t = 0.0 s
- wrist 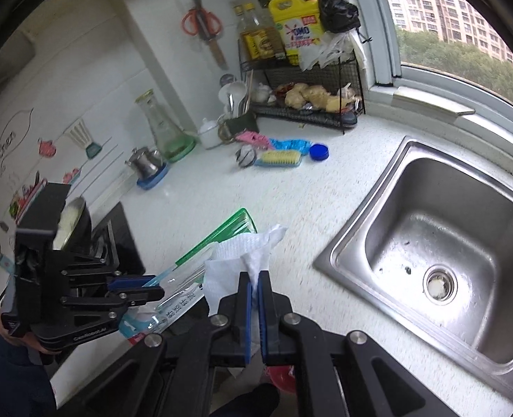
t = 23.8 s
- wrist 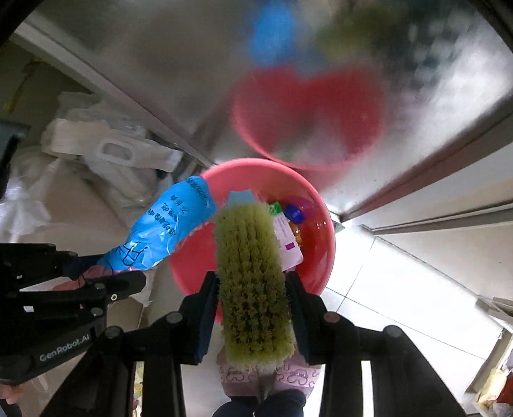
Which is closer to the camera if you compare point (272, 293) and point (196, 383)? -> Point (272, 293).
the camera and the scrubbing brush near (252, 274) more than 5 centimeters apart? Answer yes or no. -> yes
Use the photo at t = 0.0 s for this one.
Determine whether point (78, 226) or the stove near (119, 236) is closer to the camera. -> That would be point (78, 226).
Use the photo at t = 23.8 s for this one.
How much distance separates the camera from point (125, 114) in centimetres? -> Point (125, 114) sits about 22.5 centimeters away.
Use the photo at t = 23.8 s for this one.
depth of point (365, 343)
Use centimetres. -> 6.1 centimeters or so.
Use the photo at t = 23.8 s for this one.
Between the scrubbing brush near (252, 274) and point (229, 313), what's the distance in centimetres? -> roughly 2.4 centimeters
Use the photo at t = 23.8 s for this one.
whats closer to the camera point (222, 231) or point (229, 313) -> Point (229, 313) is nearer.
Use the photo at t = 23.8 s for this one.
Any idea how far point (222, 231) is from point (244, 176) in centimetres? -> Straight line: 12.4 centimeters.
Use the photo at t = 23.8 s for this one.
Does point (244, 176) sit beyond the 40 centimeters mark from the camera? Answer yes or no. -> no
